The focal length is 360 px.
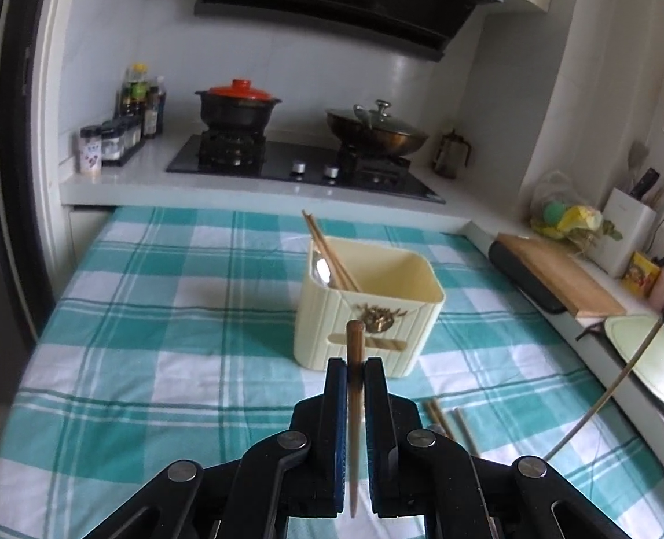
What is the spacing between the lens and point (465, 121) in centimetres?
126.9

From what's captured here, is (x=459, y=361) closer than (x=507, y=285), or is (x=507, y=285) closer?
(x=459, y=361)

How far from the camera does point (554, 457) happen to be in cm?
35.4

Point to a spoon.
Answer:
(320,265)

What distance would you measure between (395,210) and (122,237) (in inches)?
24.06

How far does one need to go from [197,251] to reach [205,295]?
131 mm

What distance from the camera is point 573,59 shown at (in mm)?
775

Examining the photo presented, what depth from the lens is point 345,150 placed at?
3.583 feet

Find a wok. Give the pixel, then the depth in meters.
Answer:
(378, 132), 0.913 meters

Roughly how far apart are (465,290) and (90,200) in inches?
32.85

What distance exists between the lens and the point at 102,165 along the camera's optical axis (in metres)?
0.74

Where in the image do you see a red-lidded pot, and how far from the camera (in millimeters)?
(238, 106), 849 millimeters

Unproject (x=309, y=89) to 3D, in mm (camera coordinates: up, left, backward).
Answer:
(647, 88, -1175)

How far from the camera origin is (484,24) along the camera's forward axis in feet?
3.62

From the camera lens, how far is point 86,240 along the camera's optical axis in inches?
27.84

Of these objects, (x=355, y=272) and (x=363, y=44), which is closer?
(x=355, y=272)

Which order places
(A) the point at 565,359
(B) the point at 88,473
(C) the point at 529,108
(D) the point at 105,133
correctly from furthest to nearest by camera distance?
(C) the point at 529,108, (D) the point at 105,133, (A) the point at 565,359, (B) the point at 88,473

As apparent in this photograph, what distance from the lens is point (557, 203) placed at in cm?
89.3

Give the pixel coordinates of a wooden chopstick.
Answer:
[353, 450]

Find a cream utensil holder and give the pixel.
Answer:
(401,300)

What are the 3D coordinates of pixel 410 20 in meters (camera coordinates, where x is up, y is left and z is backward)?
(0.841, -0.249, -0.970)

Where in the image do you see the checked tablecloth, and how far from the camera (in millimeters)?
(168, 358), 394 millimeters

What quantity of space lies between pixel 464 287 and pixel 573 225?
478mm
